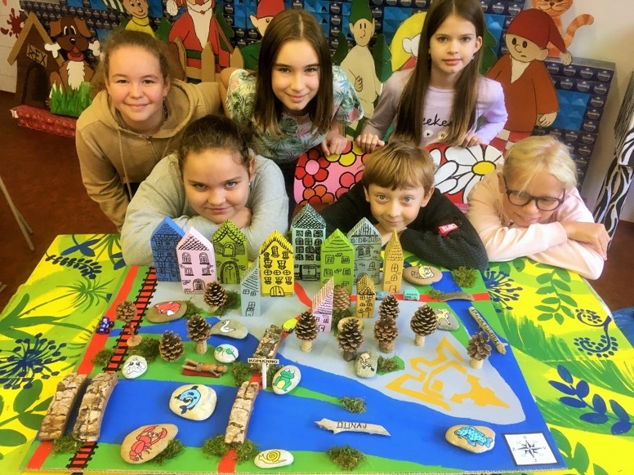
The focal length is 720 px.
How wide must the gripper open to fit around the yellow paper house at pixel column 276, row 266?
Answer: 0.07m
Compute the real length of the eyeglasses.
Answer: 0.12m
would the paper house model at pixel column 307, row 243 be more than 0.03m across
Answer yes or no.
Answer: yes
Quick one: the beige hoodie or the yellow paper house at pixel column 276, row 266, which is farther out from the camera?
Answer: the beige hoodie
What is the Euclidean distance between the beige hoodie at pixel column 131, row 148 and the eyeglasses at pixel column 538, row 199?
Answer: 1.01m
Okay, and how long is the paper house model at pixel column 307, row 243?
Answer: 0.16m
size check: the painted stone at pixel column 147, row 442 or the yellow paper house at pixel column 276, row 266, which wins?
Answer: the yellow paper house
